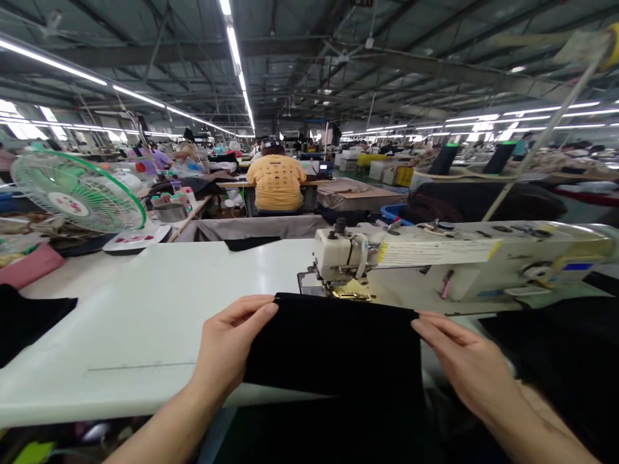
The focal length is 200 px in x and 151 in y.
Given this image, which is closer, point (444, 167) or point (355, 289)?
point (355, 289)

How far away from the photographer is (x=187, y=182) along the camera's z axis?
1308 mm

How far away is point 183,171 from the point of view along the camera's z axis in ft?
7.119

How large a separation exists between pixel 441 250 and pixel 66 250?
45.40 inches

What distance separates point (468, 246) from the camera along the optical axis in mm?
374

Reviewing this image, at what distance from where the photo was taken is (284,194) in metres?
1.541

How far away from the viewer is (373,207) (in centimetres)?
160.5

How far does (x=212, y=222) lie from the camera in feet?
3.370

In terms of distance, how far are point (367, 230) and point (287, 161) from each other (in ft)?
4.479

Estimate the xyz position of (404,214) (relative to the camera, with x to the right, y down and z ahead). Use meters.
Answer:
(0.607, -0.150, 1.345)

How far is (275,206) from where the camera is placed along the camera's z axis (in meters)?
1.610

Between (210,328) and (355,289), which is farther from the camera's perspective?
(355,289)

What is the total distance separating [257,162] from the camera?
1.537 meters

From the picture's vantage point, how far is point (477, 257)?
39.5 centimetres

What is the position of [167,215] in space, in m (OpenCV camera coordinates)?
(-0.738, -0.114, 0.981)

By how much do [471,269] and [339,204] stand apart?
1.196m

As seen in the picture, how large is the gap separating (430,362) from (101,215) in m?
0.928

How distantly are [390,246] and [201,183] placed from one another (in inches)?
56.40

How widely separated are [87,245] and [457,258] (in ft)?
3.735

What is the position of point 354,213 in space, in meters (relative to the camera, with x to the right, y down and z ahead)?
(0.264, -0.142, 1.207)
